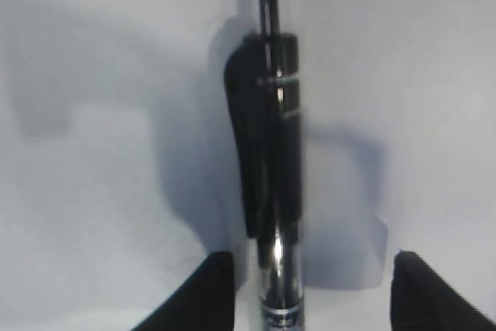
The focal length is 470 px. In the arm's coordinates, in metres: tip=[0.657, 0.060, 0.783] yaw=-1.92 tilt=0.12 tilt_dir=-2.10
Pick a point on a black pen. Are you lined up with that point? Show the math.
Black pen: pixel (260, 74)
Spot straight below the gripper: (311, 277)
Offset right in the image ~ -0.013 m
Offset up in the image ~ 0.055 m
Image right, in the arm's axes = (cos(yaw), sin(yaw)) = (cos(-1.92), sin(-1.92)) = (-0.342, -0.940)
Image up, in the arm's axes = (-sin(yaw), cos(yaw)) = (0.940, -0.342)
Move = offset right * image right + offset up * image up = -0.013 * (-0.342, -0.940) + 0.055 * (0.940, -0.342) = (0.056, -0.007) m
Target = tip + move = (0.657, 0.060) + (0.056, -0.007) = (0.713, 0.053) m
Length of the move = sqrt(0.056**2 + (-0.007)**2) = 0.056 m
Lined up (within 0.02 m)? 0.056 >= 0.02, so no
